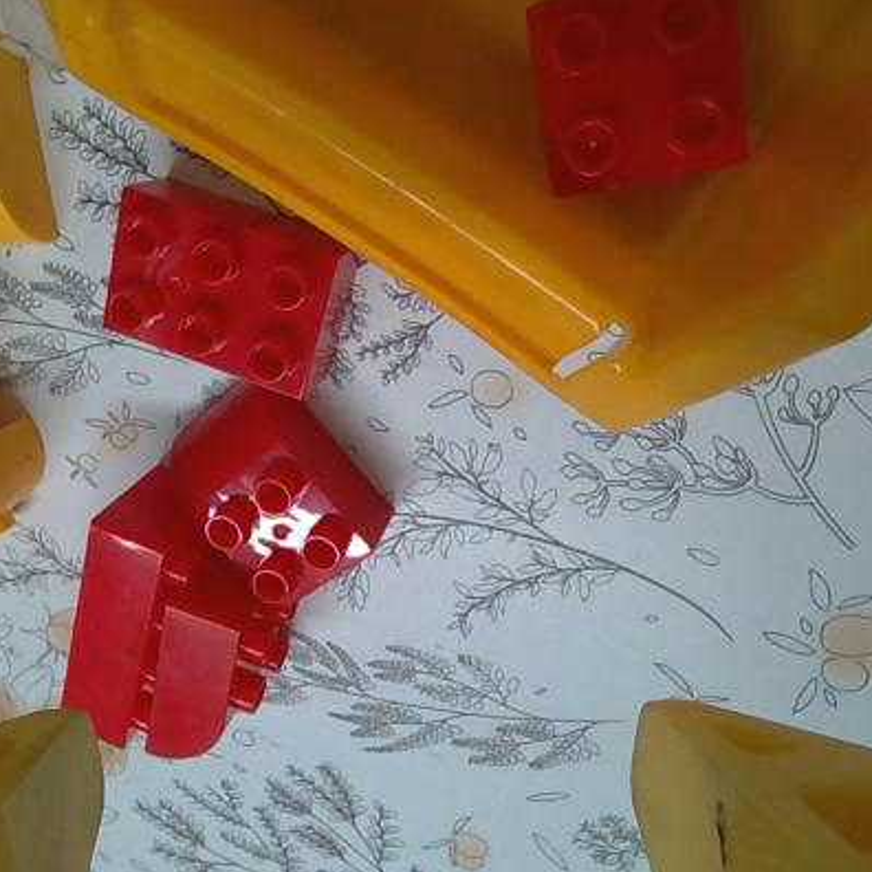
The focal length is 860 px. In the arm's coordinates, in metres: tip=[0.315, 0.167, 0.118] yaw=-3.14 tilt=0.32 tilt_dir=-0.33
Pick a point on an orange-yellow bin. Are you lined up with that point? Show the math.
Orange-yellow bin: pixel (307, 89)
Spot straight below the gripper: (504, 426)
Gap right in the picture ≈ -0.027 m
Gap up in the picture ≈ 0.069 m
Picture right, in the arm's axes = (cos(yaw), sin(yaw)) = (cos(-3.14), sin(-3.14)) = (-1.000, -0.002)
Picture up, in the arm's axes = (-sin(yaw), cos(yaw)) = (0.002, -1.000)
Move = gap right × picture right + gap up × picture up = -0.027 × (-1.000, -0.002) + 0.069 × (0.002, -1.000) = (0.027, -0.069) m
Target = tip + move = (0.315, 0.167) + (0.027, -0.069) = (0.342, 0.098) m
Length of the move = √(0.027² + (-0.069)²) = 0.074 m
Lined up (within 0.02 m)? 0.074 ≥ 0.02, so no
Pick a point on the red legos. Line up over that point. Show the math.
Red legos: pixel (216, 573)
Spot straight below the gripper: (504, 426)
Gap right in the picture ≈ -0.061 m
Gap up in the picture ≈ -0.034 m
Picture right, in the arm's axes = (cos(yaw), sin(yaw)) = (cos(-3.14), sin(-3.14)) = (-1.000, -0.002)
Picture up, in the arm's axes = (-sin(yaw), cos(yaw)) = (0.002, -1.000)
Move = gap right × picture right + gap up × picture up = -0.061 × (-1.000, -0.002) + (-0.034) × (0.002, -1.000) = (0.061, 0.034) m
Target = tip + move = (0.315, 0.167) + (0.061, 0.034) = (0.376, 0.201) m
Length of the move = √(0.061² + 0.034²) = 0.070 m
Lined up before moving (within 0.02 m)? 0.070 ≥ 0.02, so no
